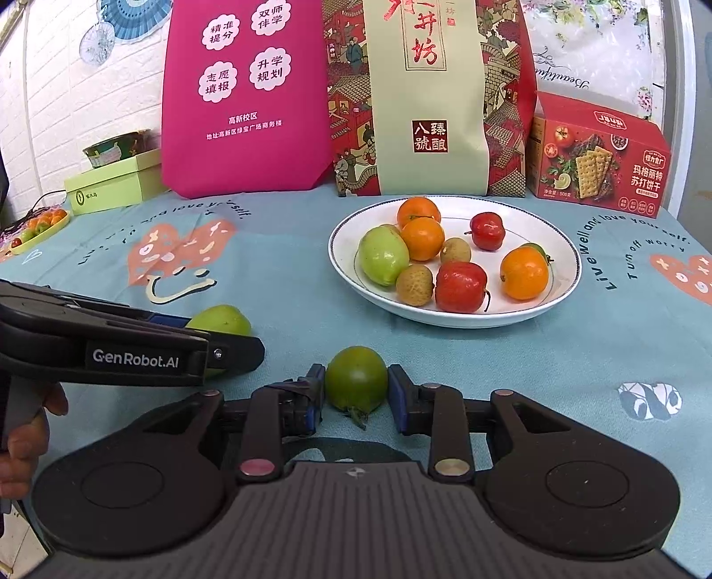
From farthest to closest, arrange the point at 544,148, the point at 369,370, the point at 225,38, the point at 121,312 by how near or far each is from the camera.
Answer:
the point at 225,38
the point at 544,148
the point at 121,312
the point at 369,370

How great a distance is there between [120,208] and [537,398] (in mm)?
685

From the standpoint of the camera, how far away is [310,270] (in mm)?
271

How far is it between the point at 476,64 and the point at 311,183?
0.274 m

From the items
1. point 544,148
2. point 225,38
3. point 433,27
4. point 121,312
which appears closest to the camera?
point 121,312

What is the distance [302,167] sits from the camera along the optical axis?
1.433 feet

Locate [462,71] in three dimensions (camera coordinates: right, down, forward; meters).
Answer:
(0.121, -0.253, 0.310)

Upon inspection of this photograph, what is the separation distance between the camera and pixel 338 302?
9.23 inches

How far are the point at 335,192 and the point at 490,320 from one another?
1.091 feet

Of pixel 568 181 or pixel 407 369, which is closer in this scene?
pixel 407 369

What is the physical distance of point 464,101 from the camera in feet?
1.074

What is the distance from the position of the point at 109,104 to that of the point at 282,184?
0.599m

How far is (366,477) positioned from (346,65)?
414 mm

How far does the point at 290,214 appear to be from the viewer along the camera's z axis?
1.245 feet

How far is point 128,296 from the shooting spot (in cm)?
24.2

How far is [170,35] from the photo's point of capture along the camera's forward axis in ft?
1.237

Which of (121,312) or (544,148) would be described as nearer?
(121,312)

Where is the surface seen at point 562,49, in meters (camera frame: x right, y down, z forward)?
(0.352, -0.414, 0.374)

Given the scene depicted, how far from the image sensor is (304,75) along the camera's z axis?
1.263 ft

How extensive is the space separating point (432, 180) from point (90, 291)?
16.34 inches

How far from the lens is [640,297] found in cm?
21.1

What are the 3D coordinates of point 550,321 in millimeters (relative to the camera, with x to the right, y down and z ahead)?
(131, 21, 198)

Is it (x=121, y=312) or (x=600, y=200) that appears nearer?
(x=121, y=312)
